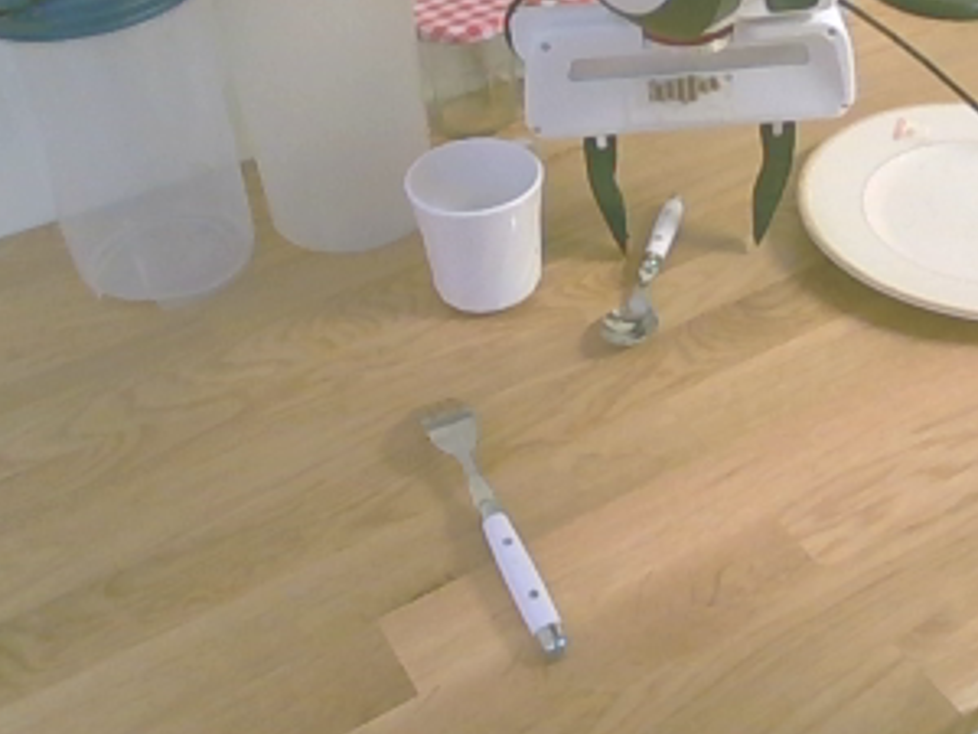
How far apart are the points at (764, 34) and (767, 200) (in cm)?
12.8
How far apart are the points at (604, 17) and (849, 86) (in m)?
0.151
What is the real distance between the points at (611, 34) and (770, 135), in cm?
12.3
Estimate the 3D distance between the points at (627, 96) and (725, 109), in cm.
6.0
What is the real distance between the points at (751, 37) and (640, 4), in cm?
17.3
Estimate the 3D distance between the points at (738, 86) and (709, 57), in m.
0.026
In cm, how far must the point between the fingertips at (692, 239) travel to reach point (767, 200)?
6.1
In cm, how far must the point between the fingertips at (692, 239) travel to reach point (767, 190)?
6.6
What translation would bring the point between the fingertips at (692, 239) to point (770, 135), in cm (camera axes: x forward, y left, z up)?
-5.8, -4.8, 6.4
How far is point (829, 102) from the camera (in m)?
0.774
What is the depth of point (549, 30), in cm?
73.6
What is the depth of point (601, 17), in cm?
73.9
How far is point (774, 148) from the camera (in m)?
0.800
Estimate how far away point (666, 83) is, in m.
0.760
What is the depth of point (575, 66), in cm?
75.3
